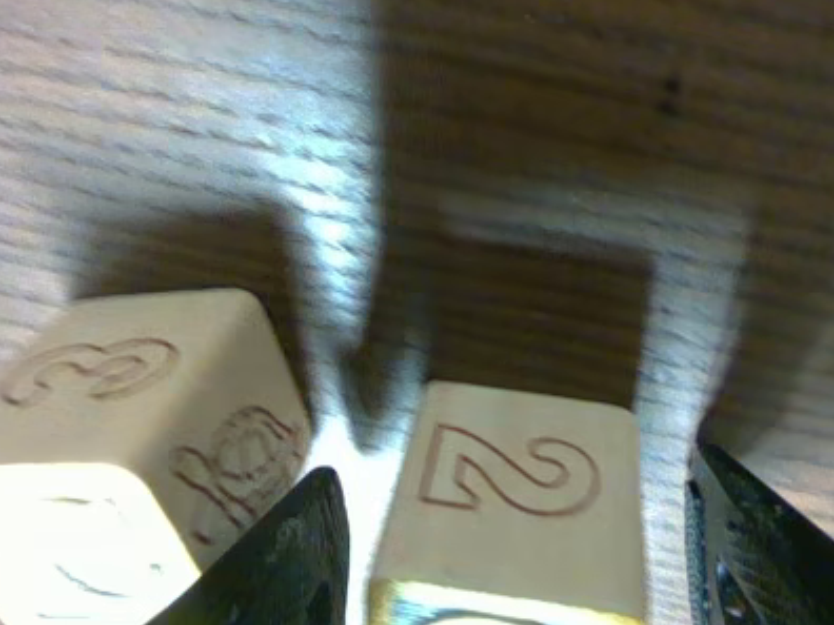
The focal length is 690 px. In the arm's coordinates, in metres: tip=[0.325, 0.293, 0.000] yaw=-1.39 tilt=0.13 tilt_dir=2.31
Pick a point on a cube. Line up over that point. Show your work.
Cube: at (118, 453)
Spot straight below the gripper: (504, 469)
Gap right in the picture: about -0.034 m
Gap up in the picture: about 0.029 m
Picture right, in the arm's axes = (cos(yaw), sin(yaw)) = (cos(-1.39), sin(-1.39)) = (0.180, -0.984)
Picture up, in the arm's axes = (-sin(yaw), cos(yaw)) = (0.984, 0.180)
Move = gap right * picture right + gap up * picture up = -0.034 * (0.180, -0.984) + 0.029 * (0.984, 0.180) = (0.022, 0.039) m
New position = tip + move = (0.325, 0.293) + (0.022, 0.039) = (0.347, 0.332) m
Distance to move = sqrt(0.022^2 + 0.039^2) = 0.045 m
Already lined up (within 0.02 m)? 0.045 >= 0.02, so no
